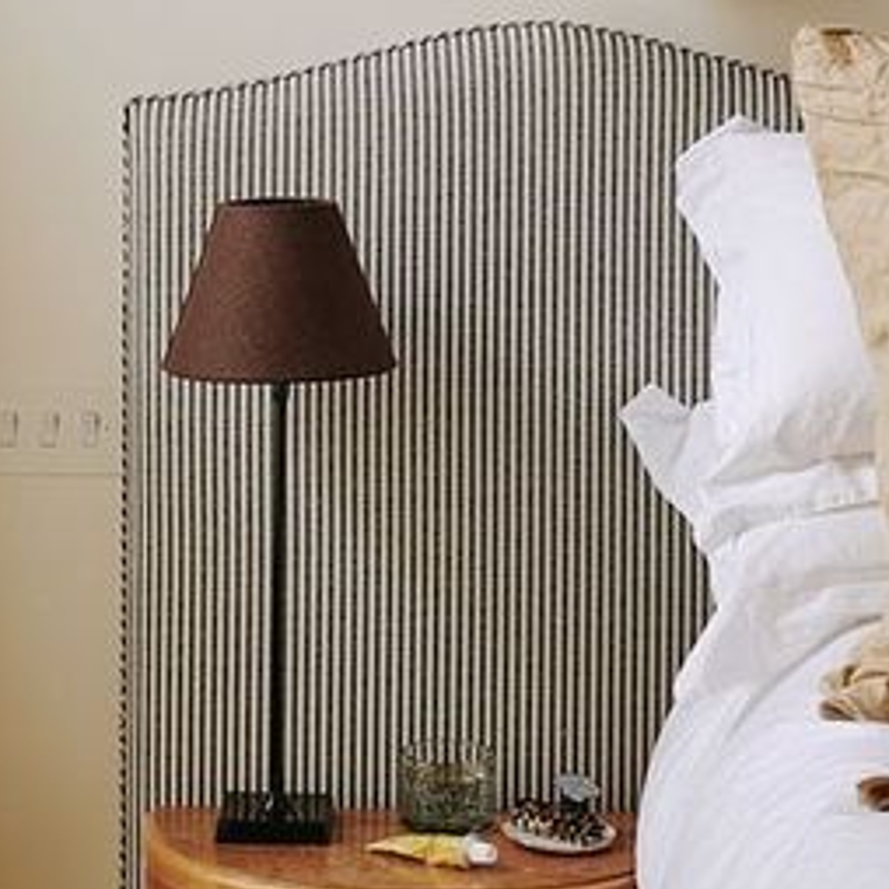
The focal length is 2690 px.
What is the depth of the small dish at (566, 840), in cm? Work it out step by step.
Edges: (502, 835), (614, 844)
Real size ≈ 10.1 cm
Size in the image = sqrt((614 - 502)^2 + (844 - 835)^2) = 112 px
Distance = focal length * real size / size in the image = 2690 * 10.1 / 112 = 242.6 cm
